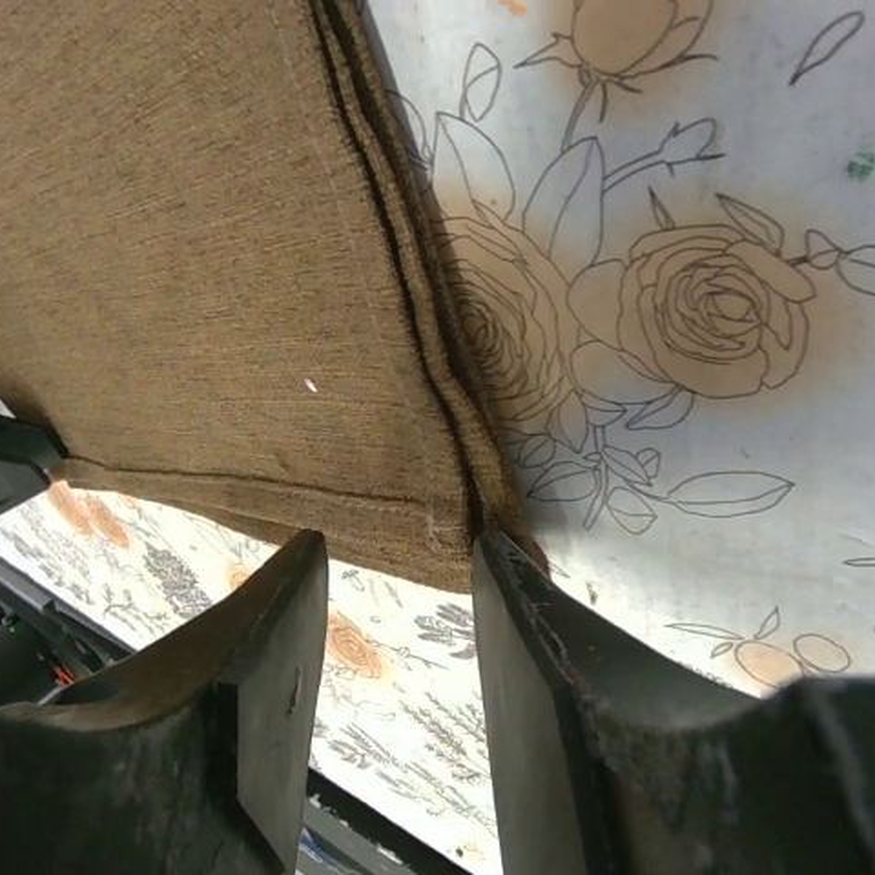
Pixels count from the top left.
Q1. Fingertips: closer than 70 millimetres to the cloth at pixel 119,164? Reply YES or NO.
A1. NO.

